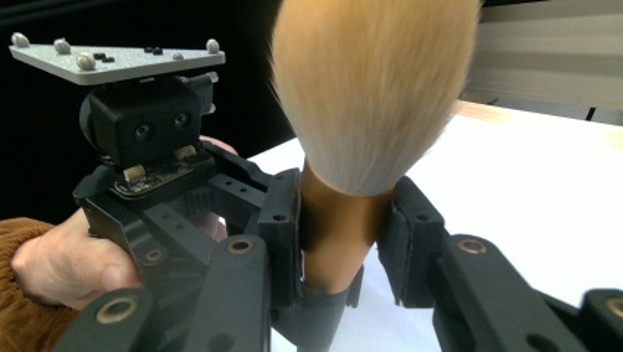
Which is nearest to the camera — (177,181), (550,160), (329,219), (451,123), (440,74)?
(440,74)

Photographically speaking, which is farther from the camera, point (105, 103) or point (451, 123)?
point (451, 123)

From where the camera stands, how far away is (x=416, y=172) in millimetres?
383

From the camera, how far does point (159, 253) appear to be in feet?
0.38

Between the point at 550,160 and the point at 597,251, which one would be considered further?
the point at 550,160

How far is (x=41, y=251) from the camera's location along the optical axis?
16.5 centimetres

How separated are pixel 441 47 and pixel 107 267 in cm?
13.5

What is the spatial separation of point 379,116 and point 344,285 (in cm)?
6.3

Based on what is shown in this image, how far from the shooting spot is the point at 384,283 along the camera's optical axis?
25.8 cm

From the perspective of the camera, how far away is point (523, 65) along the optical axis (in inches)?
53.03

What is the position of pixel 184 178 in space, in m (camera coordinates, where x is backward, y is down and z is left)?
(-0.154, 0.001, 0.061)

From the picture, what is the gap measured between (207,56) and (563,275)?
0.903ft

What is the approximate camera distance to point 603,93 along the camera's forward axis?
46.61 inches

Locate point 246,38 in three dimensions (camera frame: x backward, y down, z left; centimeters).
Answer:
(-117.2, -50.8, 23.6)

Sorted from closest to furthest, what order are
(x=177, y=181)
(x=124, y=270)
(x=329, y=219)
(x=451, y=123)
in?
(x=329, y=219), (x=124, y=270), (x=177, y=181), (x=451, y=123)

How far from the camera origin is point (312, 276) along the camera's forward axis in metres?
0.10

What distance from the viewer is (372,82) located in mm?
59

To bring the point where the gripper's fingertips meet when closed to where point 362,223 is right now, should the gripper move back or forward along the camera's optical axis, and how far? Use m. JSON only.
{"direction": "back", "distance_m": 0.025}

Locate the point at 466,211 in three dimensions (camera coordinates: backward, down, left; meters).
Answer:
(-0.307, 0.034, -0.151)

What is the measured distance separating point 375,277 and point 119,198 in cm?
20.2

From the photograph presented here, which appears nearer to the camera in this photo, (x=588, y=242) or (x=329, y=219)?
(x=329, y=219)

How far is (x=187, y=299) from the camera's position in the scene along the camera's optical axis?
0.06 metres

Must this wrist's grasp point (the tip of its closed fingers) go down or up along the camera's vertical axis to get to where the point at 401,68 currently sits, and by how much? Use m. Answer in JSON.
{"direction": "up", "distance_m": 0.028}

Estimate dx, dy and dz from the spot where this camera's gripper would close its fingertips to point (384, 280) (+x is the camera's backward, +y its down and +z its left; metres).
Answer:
(-0.148, 0.077, -0.052)

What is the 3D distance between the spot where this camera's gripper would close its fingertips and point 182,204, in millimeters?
82

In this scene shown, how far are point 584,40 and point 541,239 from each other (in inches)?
52.37

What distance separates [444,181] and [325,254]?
0.30 m
